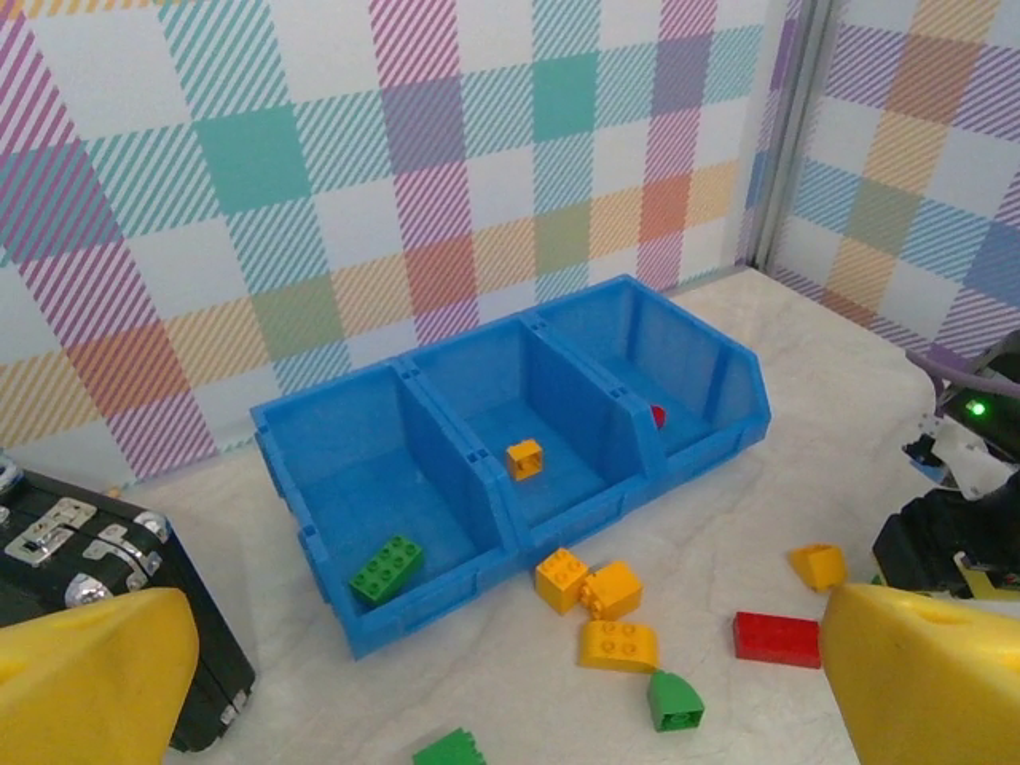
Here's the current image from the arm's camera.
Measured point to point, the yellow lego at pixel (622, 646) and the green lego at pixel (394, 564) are 20.5 cm apart.
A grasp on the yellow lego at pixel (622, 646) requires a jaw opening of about 3.6 cm.
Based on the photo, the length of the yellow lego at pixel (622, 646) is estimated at 6.0 cm.
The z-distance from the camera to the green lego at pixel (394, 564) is 55.2 cm.
